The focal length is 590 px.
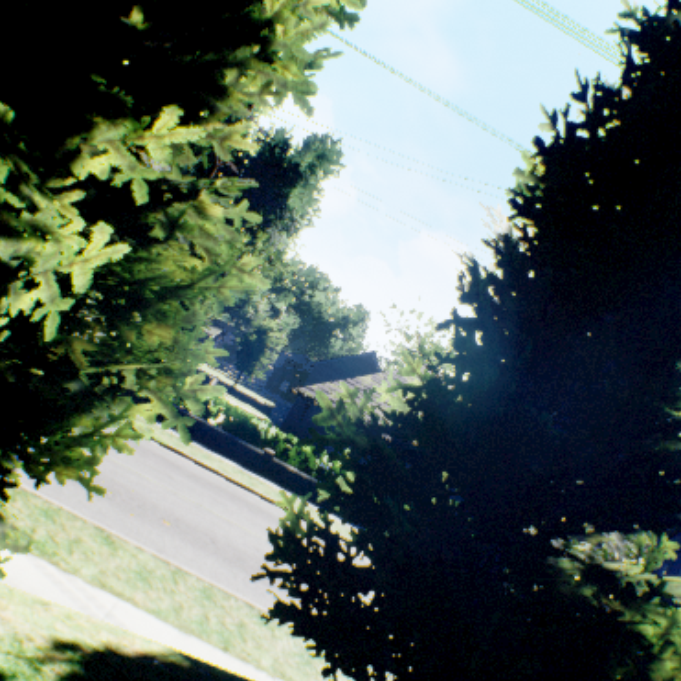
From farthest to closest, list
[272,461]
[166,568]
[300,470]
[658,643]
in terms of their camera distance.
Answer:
[300,470] → [272,461] → [166,568] → [658,643]

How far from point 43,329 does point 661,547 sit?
604 centimetres

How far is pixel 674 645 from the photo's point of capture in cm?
385

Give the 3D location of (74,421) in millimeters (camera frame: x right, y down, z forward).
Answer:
(-1970, 607, 4448)

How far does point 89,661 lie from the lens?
4.42 meters

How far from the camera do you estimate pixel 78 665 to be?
431 cm

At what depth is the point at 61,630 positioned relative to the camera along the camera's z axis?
4.72 m

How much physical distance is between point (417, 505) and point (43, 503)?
6.69 m

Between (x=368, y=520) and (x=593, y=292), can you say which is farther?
(x=368, y=520)

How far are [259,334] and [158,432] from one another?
1332 inches

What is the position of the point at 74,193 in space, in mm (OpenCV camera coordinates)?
(-1870, -1029, 4280)

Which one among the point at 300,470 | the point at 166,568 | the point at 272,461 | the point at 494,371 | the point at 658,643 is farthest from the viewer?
the point at 300,470

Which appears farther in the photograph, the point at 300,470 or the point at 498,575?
the point at 300,470

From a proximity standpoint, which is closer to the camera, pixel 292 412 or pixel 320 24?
pixel 320 24

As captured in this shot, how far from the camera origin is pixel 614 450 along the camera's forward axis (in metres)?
4.14

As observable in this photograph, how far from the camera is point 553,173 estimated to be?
5553mm

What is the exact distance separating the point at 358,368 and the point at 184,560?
57569 mm

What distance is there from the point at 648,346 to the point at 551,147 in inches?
74.4

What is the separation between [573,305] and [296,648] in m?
7.01

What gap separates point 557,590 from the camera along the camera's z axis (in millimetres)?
5106

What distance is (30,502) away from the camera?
9079 millimetres

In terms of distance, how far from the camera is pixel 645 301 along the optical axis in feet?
13.7

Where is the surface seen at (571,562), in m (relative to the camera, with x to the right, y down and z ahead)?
(2.08, 2.00, 5.12)
